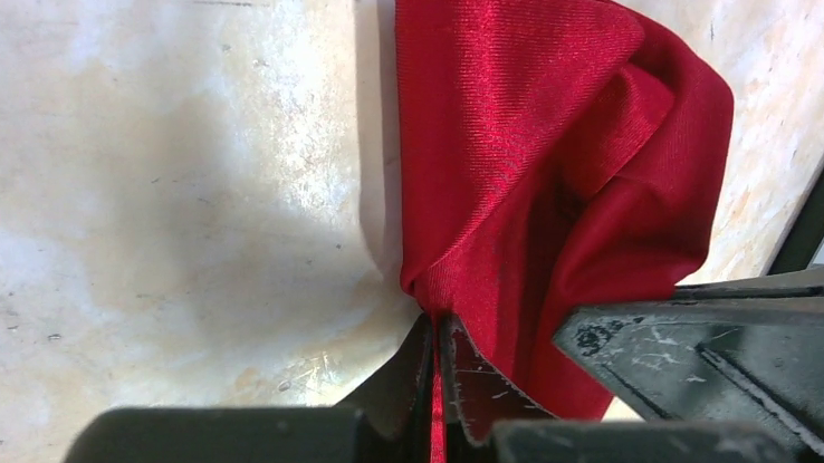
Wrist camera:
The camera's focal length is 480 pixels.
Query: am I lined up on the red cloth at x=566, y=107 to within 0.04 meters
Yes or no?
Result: no
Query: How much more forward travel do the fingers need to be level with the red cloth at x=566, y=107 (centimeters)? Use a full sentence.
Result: Depth-wise, along the approach, the red cloth at x=566, y=107 lies in front of the fingers by 2.2 centimeters.
